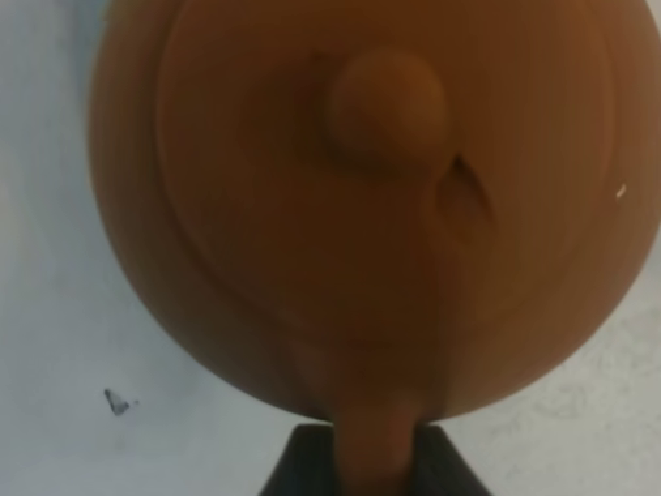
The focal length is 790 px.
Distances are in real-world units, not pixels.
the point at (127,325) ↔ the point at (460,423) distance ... 8.6 cm
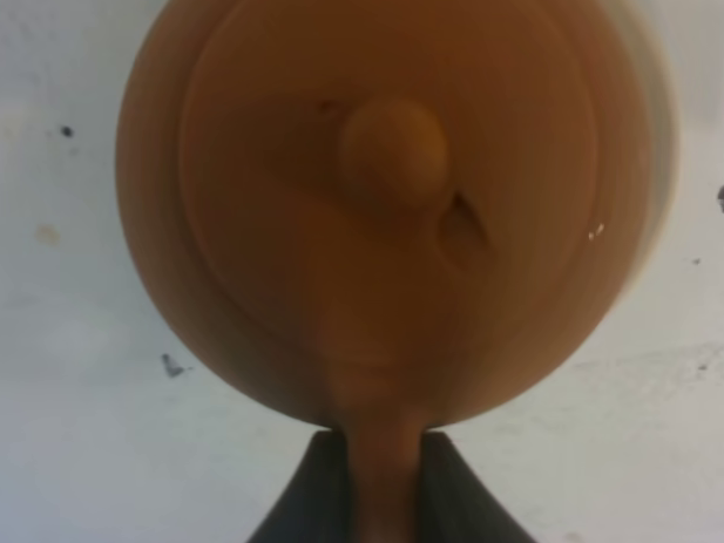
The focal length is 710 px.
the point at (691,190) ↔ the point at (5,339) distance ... 18.7 cm
